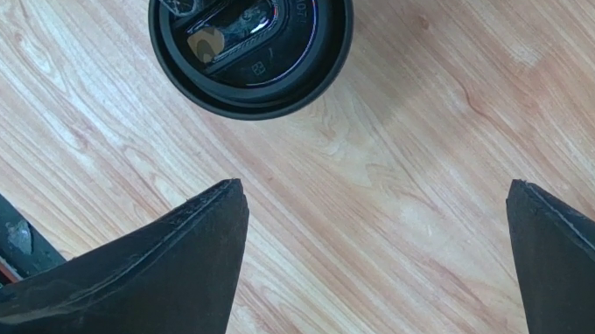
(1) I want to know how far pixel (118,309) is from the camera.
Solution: About 8.4 centimeters.
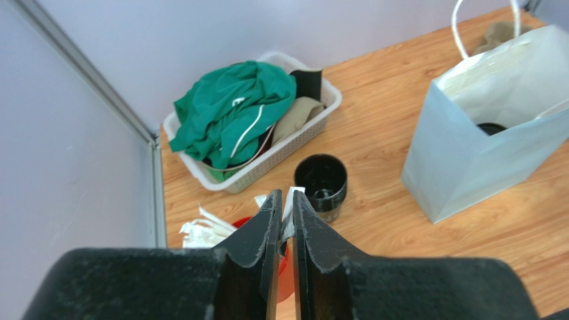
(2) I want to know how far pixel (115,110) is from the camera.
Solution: About 70.9 centimeters.
